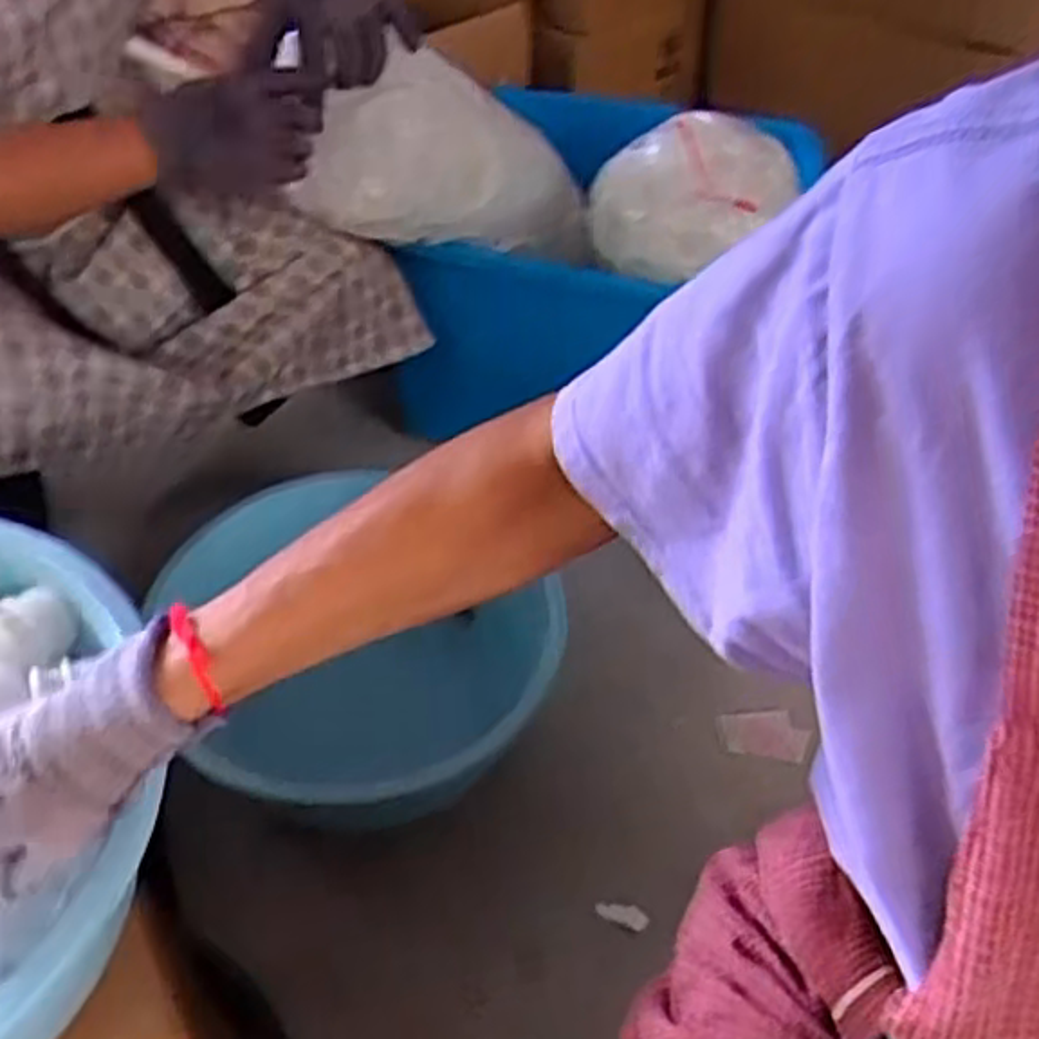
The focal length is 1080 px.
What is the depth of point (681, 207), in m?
1.063
